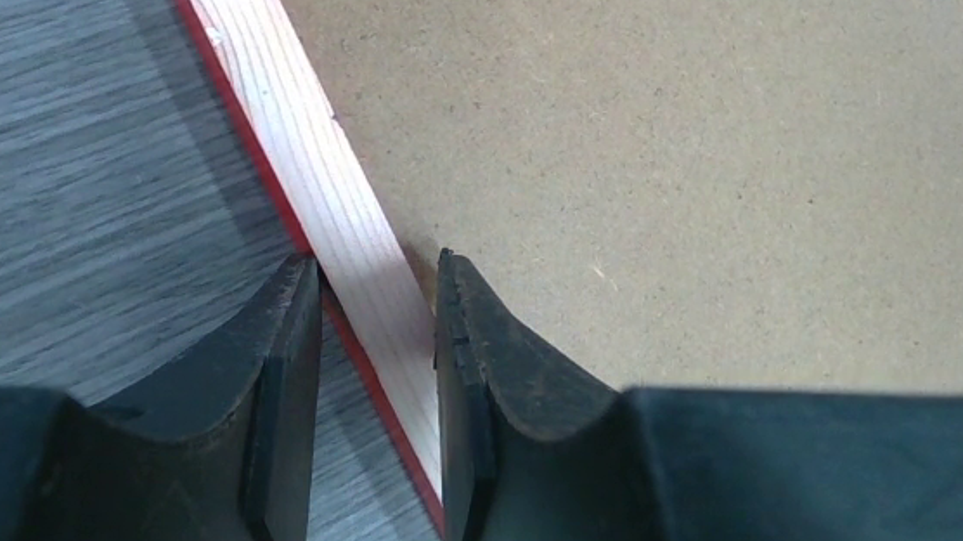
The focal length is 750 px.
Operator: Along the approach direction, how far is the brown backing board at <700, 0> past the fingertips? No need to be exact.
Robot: About 7cm, forward only.
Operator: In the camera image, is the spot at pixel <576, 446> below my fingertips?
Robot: Yes.
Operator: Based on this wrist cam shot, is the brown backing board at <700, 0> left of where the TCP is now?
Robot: no
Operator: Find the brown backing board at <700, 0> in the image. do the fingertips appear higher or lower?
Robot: The fingertips are lower in the image.
